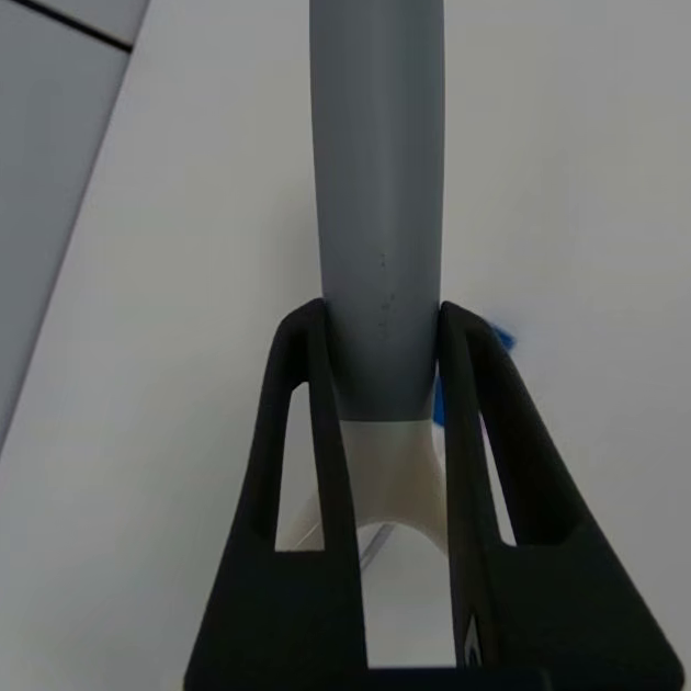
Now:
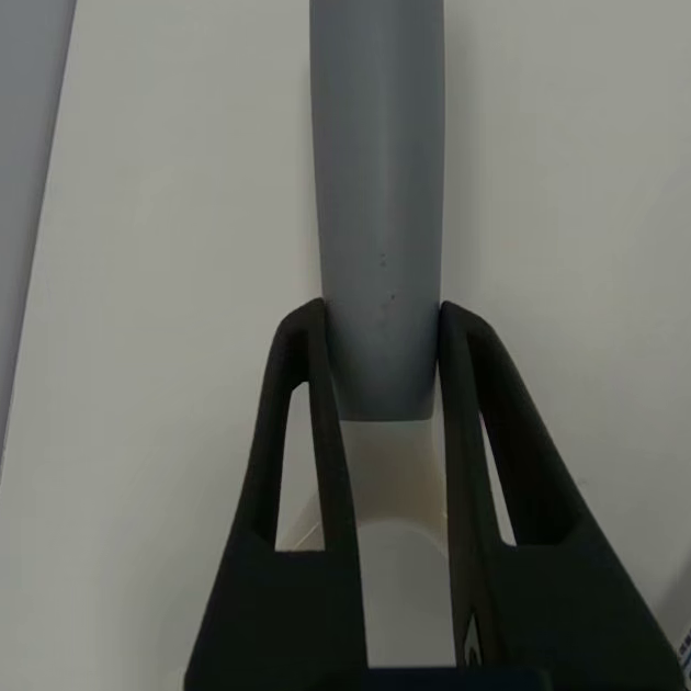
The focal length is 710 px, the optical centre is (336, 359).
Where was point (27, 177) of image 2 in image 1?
[55, 242]
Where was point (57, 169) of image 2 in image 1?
[74, 239]
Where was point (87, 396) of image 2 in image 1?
[74, 375]
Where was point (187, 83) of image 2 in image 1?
[156, 215]
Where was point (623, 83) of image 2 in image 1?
hidden
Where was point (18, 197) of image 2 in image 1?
[48, 253]
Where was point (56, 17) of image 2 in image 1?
[85, 154]
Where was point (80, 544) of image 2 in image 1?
[58, 460]
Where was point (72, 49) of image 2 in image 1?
[92, 173]
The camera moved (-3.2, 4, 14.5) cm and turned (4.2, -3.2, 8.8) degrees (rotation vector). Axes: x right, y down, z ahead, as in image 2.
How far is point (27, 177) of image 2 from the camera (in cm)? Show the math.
Same point in image 1: (55, 242)
Lens distortion: small
Corrected for the turn = (55, 242) rotated by (-4.2, 3.2, -8.8) degrees = (91, 337)
Disparity in y = 337 - 177 = 160 px
Pixels from centre = 337 - 359 = -22 px
Depth = (focal length * move down - pixels from centre * move ahead) / disparity = (710 * 4 - (-22) * 14.5) / 160 = (2840 - (-319)) / 160 = 3159 / 160 = 19.7 cm
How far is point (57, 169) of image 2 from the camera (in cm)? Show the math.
Same point in image 1: (74, 239)
Lens distortion: small
Corrected for the turn = (74, 239) rotated by (-4.2, 3.2, -8.8) degrees = (109, 331)
Disparity in y = 331 - 169 = 162 px
Pixels from centre = 331 - 359 = -28 px
Depth = (focal length * move down - pixels from centre * move ahead) / disparity = (710 * 4 - (-28) * 14.5) / 162 = (2840 - (-406)) / 162 = 3246 / 162 = 20.0 cm
